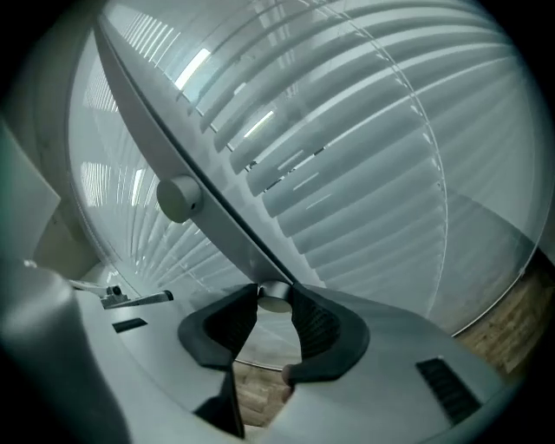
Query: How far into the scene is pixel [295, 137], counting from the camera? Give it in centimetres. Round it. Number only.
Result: 8
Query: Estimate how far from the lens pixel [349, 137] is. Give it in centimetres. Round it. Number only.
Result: 8
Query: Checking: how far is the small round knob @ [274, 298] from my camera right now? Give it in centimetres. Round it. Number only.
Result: 10
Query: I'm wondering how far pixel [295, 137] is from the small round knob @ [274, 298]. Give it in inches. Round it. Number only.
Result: 5
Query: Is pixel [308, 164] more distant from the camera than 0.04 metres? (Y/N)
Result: Y.
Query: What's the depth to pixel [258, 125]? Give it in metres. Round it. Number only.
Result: 0.08
